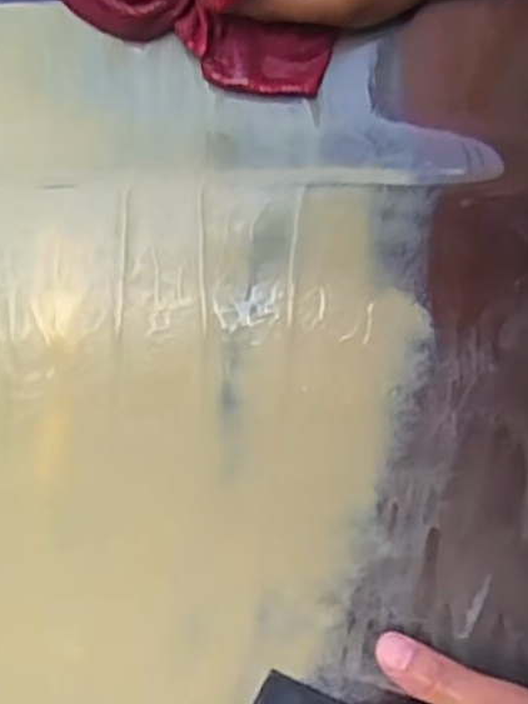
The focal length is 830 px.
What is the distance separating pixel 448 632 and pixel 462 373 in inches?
5.33

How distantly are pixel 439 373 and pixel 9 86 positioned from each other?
0.258 metres

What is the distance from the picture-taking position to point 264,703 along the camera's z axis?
0.429 meters

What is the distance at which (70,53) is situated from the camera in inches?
16.25

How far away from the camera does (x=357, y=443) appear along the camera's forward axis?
0.418m

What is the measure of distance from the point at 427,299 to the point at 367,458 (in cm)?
8.3

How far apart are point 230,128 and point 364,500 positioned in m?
0.198

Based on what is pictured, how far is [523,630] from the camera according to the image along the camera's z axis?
43.9cm

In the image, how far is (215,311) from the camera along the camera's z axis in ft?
1.326

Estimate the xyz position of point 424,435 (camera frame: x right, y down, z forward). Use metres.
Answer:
(0.078, 0.042, 0.419)

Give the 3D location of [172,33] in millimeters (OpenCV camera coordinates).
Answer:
(-46, -157, 407)

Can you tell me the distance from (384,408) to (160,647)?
168 millimetres

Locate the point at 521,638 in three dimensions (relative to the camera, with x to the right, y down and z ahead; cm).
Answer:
(13.0, 14.7, 43.9)

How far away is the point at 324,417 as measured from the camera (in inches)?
16.33

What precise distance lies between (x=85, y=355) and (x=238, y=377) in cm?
7.6

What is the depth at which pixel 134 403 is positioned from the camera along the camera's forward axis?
40.4 cm

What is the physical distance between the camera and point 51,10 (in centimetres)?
41.1

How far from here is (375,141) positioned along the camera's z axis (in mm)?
410
